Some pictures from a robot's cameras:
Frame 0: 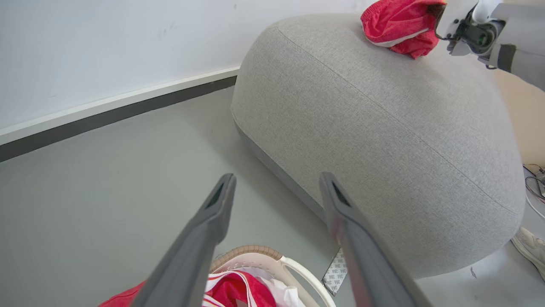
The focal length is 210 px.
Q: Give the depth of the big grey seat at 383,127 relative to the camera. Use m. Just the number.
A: 0.310
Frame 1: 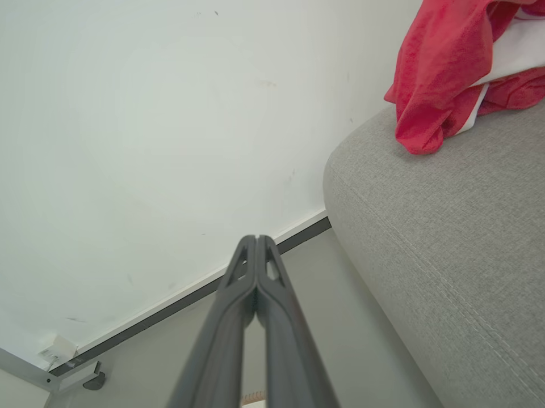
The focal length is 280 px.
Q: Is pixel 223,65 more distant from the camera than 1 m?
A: no
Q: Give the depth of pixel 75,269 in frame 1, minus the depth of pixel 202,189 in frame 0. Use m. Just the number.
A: 0.271
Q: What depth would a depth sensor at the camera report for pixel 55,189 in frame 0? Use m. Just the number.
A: 0.384
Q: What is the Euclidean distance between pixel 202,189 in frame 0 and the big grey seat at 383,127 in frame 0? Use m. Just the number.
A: 0.394
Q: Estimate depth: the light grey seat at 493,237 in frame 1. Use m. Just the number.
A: 0.202
